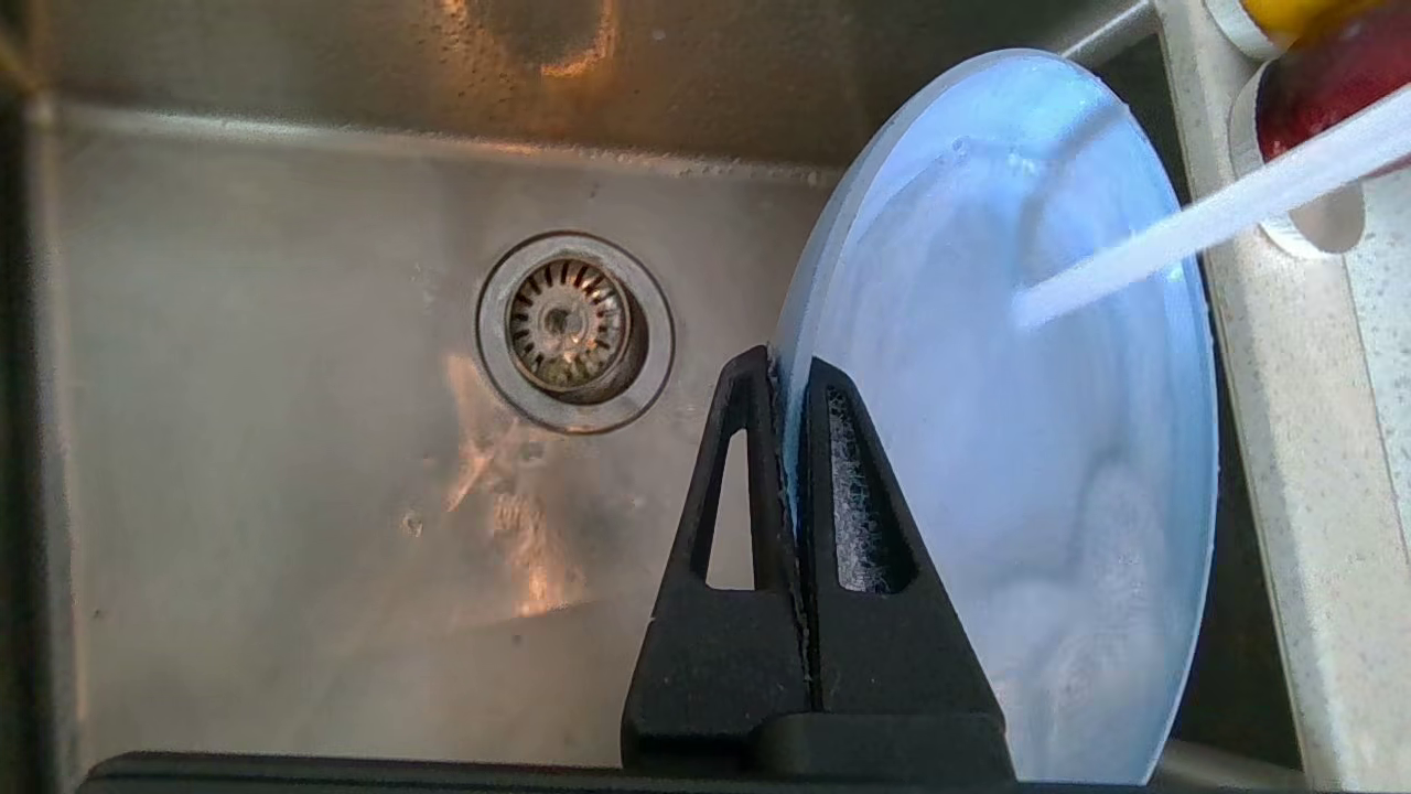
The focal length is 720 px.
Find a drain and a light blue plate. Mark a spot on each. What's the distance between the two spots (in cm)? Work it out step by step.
Drain: at (575, 318), depth ≈ 44.4 cm
Light blue plate: at (1045, 426), depth ≈ 20.3 cm
Difference in the image plane ≈ 18.7 cm
Depth difference = 44.4 - 20.3 = 24.1 cm
Total distance = sqrt(difference in the image plane^2 + depth difference^2) = sqrt(18.7^2 + 24.1^2) = 30.5 cm
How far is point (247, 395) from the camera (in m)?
0.356
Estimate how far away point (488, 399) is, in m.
0.412
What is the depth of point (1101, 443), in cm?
21.4
